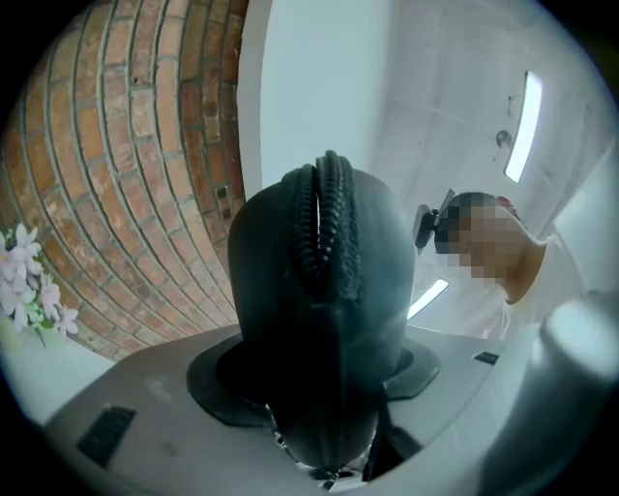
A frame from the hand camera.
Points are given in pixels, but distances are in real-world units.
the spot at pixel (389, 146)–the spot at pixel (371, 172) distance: 39.9 centimeters
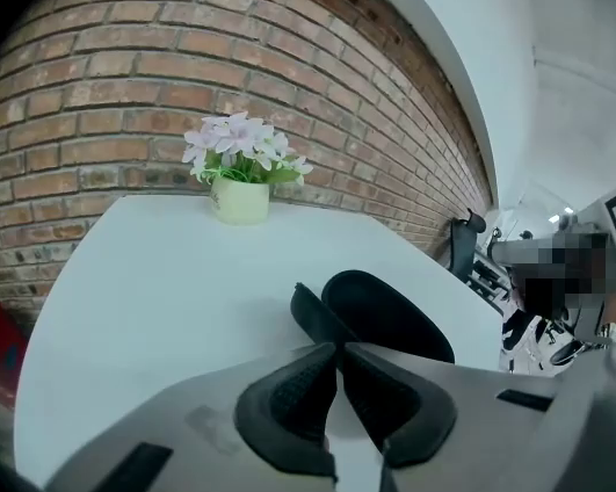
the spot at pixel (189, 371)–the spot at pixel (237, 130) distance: 29.1 centimeters
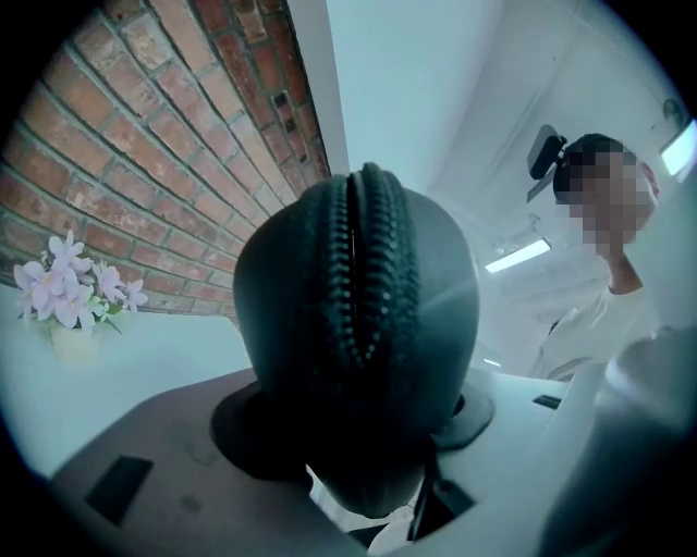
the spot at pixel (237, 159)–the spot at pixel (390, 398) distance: 48.7 centimeters
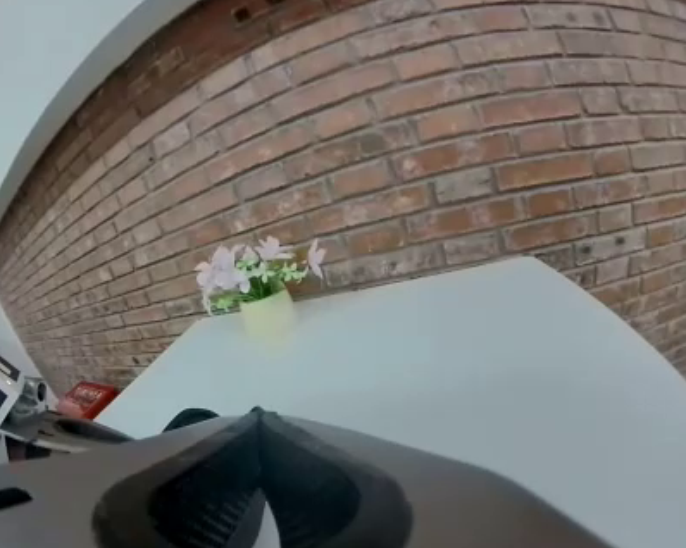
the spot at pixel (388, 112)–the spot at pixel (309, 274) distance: 35.3 centimeters
